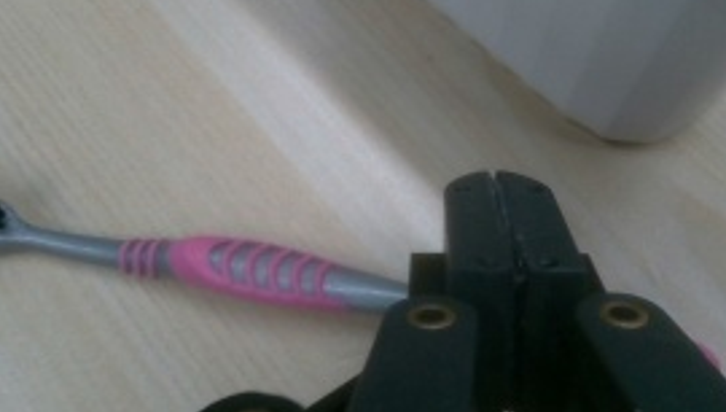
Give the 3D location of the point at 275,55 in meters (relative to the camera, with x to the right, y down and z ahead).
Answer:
(-0.023, -0.040, 0.157)

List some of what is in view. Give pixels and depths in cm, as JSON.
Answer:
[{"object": "toothbrush", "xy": [232, 265], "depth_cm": 12.9}]

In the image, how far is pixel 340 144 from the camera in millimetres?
147

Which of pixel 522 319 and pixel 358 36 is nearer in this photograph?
pixel 522 319

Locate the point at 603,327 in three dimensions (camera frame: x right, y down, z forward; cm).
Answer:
(2.8, 1.4, 6.6)

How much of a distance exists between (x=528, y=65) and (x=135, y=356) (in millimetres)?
110

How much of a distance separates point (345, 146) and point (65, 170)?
0.067 meters

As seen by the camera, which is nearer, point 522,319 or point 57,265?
point 522,319

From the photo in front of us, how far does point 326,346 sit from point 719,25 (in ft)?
0.325

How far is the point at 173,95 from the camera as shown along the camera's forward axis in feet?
0.507

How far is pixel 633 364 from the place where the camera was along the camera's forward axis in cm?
5.9

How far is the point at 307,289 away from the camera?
0.128 m

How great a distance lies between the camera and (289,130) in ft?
0.489

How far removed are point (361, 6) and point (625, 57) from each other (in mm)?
78

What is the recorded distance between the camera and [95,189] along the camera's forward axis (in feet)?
0.481

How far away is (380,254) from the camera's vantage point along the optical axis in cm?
13.6

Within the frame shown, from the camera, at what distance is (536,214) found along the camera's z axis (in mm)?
88

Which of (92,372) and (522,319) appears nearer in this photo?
(522,319)
